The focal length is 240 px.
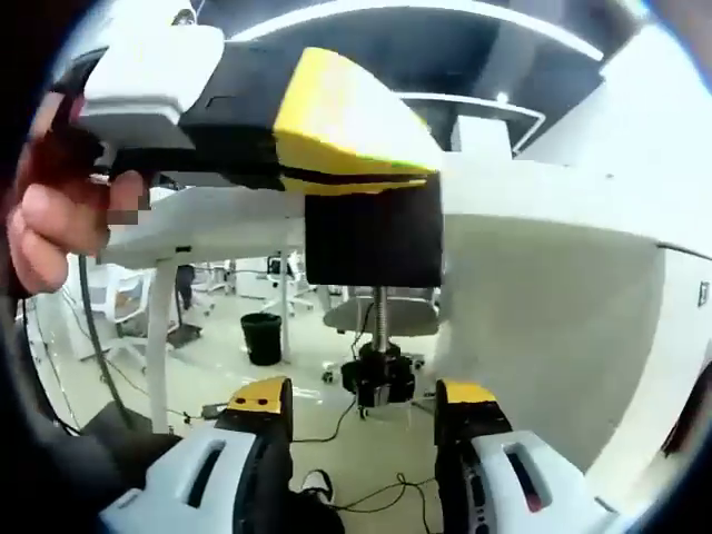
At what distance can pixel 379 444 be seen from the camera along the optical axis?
2.206 feet

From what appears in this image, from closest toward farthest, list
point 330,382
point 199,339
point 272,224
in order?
point 272,224, point 330,382, point 199,339

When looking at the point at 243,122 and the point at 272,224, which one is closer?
the point at 243,122

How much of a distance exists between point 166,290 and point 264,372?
34.33 inches

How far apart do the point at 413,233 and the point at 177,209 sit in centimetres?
12.8

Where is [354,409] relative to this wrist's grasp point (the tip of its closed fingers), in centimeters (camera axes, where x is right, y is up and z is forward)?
(-6.1, -55.4, 74.9)

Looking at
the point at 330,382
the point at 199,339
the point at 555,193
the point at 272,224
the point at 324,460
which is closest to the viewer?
the point at 555,193

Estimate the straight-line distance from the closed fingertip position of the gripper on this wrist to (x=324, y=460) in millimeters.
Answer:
756

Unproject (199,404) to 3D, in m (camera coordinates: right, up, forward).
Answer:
(-0.734, -0.603, 0.711)

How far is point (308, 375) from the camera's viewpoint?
3.754 feet

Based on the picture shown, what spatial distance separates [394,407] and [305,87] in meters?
1.085

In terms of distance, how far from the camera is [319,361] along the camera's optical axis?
1318 mm

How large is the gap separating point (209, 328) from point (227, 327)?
0.532 feet

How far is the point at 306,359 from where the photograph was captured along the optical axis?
1316 millimetres

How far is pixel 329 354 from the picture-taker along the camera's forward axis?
4.618 ft

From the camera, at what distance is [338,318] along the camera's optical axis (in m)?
0.892

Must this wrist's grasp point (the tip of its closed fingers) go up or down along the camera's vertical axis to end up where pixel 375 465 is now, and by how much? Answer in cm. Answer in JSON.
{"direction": "down", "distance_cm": 59.2}

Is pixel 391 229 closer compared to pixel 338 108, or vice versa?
pixel 338 108

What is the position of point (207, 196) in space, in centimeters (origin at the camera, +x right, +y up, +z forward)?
(-7.9, 3.6, 9.4)

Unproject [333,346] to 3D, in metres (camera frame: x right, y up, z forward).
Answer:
(-0.222, -0.533, 1.522)

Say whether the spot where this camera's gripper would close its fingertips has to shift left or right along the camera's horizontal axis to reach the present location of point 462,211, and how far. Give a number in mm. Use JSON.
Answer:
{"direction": "right", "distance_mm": 22}

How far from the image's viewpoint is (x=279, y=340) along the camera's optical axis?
4.209 ft

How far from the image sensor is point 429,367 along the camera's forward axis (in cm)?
122.3

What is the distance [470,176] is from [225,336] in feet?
6.164

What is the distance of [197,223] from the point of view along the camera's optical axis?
96 millimetres

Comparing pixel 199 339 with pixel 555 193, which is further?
pixel 199 339
